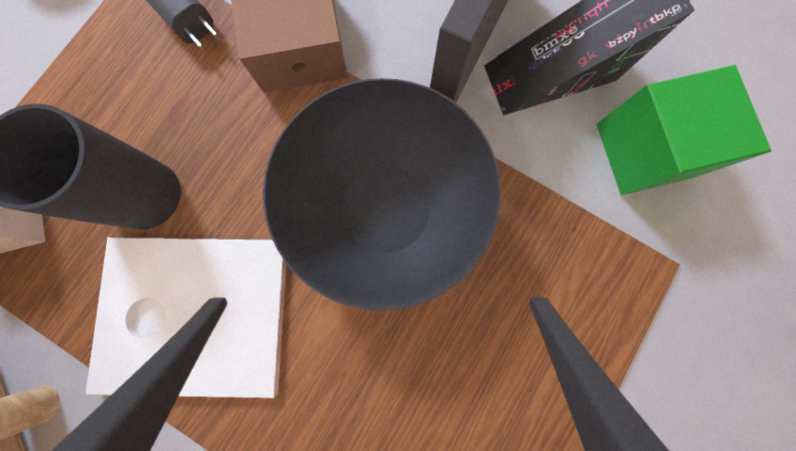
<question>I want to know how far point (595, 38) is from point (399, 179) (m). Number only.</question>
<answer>0.148</answer>
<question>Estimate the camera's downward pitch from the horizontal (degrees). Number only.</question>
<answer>81</answer>
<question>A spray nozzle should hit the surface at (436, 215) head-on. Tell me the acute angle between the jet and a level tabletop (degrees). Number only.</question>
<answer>55</answer>
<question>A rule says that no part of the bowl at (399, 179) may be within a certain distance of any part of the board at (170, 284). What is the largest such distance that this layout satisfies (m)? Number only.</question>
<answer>0.022</answer>
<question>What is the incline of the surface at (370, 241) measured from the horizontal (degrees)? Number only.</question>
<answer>0</answer>
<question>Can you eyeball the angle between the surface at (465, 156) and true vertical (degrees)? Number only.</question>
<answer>25</answer>
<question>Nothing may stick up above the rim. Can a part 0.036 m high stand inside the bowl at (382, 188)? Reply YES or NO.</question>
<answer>YES.</answer>
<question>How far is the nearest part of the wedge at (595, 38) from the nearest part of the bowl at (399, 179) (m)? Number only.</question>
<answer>0.060</answer>
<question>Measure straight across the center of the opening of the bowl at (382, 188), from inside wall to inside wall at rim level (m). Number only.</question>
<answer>0.121</answer>
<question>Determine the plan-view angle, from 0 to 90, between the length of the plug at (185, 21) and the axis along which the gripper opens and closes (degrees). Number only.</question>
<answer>48</answer>
